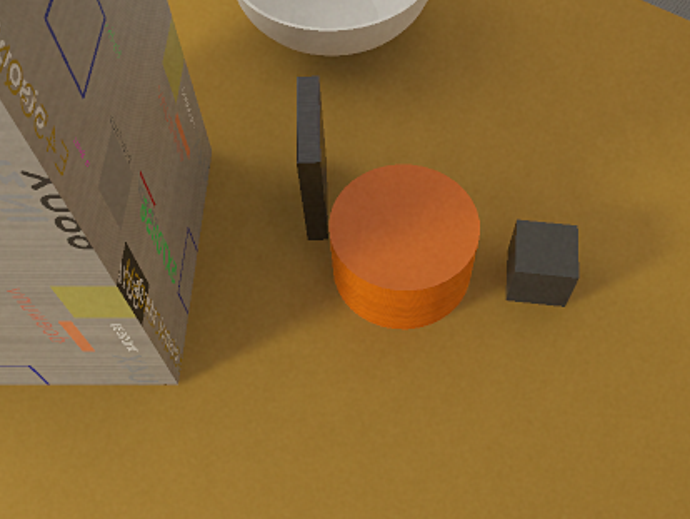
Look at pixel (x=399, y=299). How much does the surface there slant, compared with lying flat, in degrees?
90
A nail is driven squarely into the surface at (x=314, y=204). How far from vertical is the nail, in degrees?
90
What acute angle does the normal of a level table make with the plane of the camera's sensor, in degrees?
59
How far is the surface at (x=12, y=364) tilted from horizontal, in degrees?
90
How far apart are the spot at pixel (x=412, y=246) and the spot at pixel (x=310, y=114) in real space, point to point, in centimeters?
6
